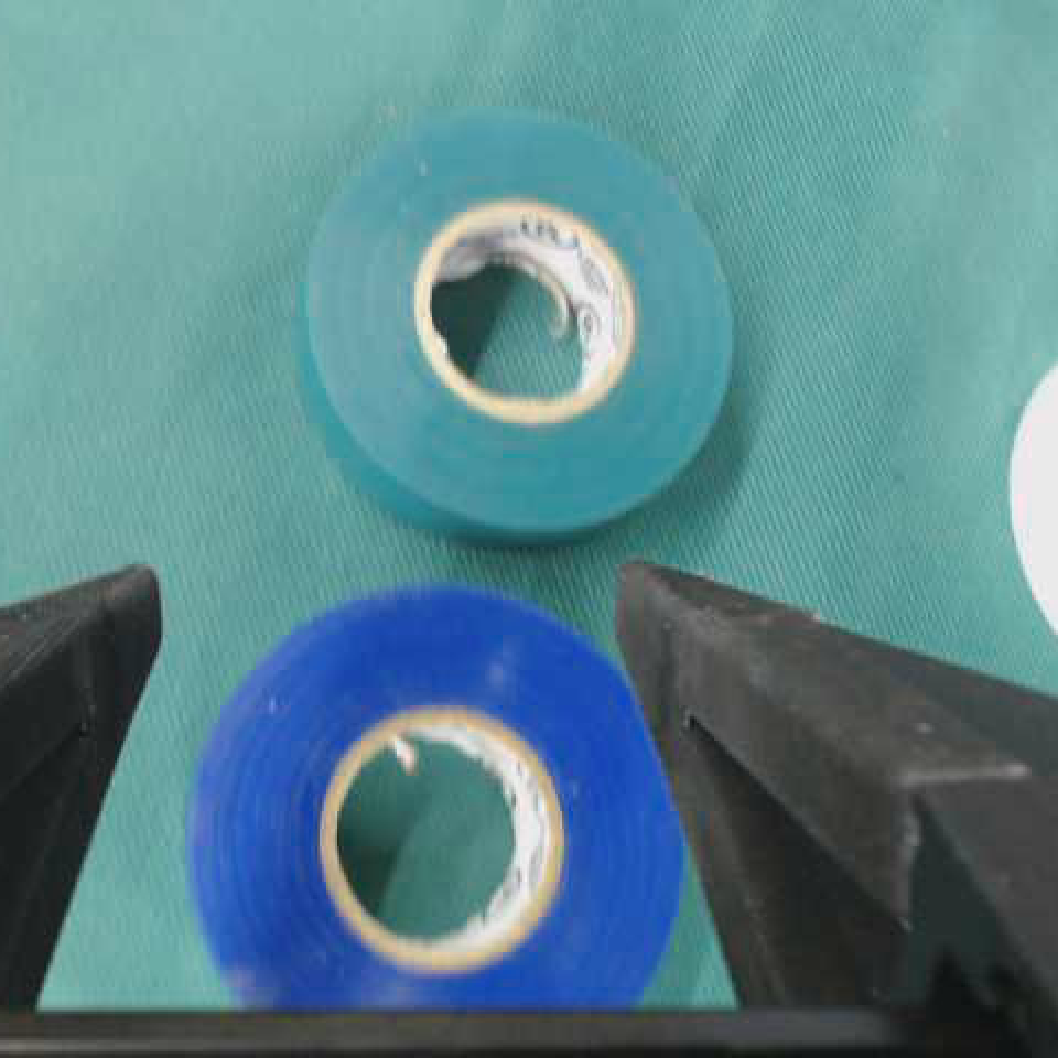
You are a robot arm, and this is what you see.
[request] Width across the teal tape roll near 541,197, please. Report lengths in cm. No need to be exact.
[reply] 7 centimeters.
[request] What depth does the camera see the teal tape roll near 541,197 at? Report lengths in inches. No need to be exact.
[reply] 9 inches.
